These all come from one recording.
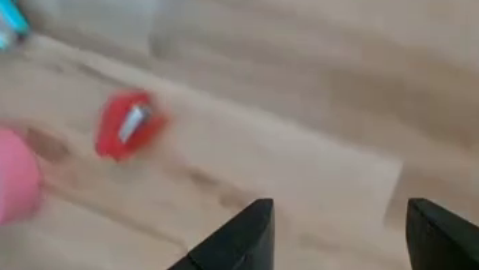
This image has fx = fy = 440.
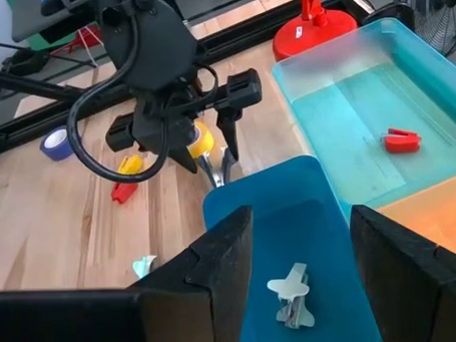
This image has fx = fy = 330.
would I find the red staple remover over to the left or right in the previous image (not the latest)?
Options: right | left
left

